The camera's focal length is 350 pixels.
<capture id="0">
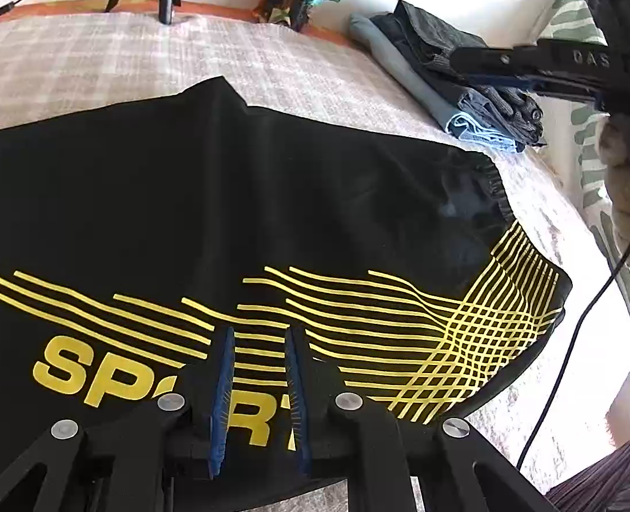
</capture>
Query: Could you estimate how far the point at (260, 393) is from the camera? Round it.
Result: 14 cm
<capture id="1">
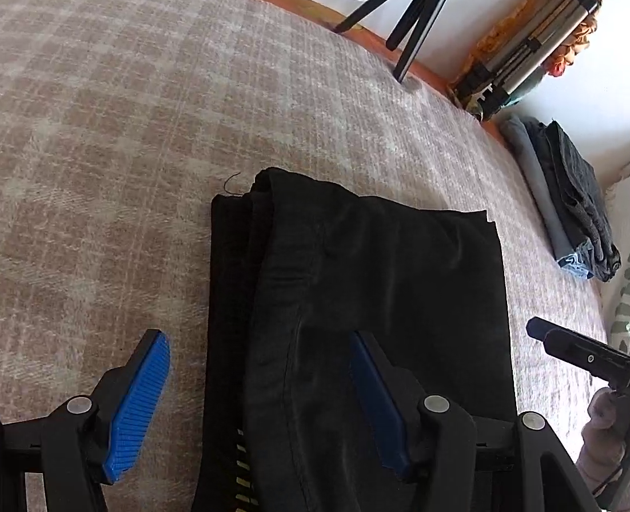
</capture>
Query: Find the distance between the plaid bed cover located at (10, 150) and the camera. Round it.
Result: 12 cm
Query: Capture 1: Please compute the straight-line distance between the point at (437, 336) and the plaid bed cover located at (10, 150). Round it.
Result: 27 cm
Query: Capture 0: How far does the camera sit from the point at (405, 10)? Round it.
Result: 42 cm
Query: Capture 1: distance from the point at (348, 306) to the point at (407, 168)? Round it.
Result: 15 cm
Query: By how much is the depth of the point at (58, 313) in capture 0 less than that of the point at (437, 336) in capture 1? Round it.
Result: 9 cm
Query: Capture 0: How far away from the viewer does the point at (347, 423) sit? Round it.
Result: 7 cm
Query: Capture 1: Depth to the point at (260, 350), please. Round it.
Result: 13 cm
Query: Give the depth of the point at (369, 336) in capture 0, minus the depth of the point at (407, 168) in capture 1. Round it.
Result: -10 cm
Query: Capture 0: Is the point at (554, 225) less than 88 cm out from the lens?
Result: yes
